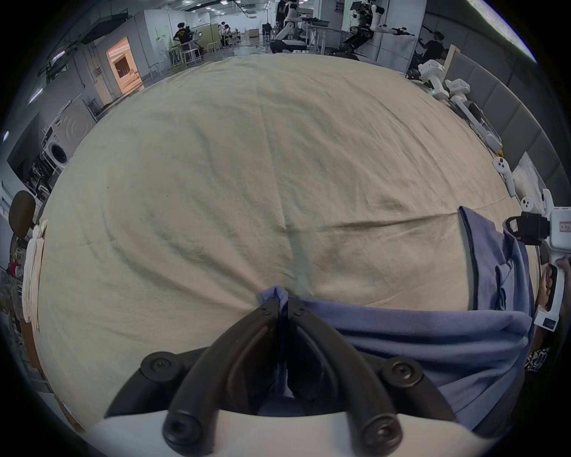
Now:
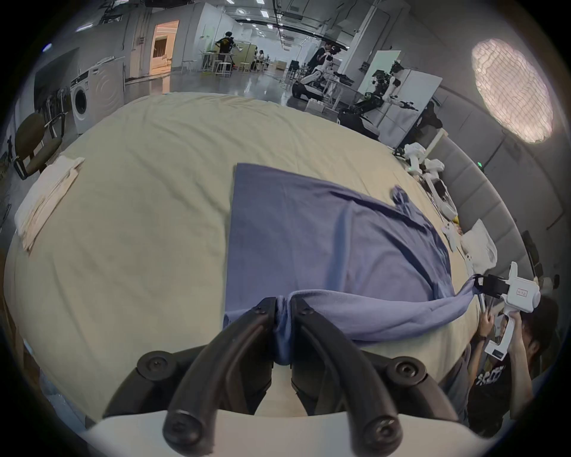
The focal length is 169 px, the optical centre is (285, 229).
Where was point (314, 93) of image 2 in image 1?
[295, 45]
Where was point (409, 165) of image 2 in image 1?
[430, 88]
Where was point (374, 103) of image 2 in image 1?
[363, 36]
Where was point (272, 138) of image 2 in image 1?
[222, 87]
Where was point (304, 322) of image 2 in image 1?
on the gripper
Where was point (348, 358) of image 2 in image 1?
on the gripper
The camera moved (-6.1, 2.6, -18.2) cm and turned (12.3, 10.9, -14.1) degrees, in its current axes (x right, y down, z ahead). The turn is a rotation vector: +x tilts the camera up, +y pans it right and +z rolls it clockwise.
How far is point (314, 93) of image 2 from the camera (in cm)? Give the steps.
Same point in image 1: (295, 45)
Lens distortion: too large to triangulate
Depth ≈ 271.5 cm
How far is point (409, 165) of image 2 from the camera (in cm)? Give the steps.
Same point in image 1: (430, 88)
Lens distortion: too large to triangulate
Depth ≈ 78.1 cm
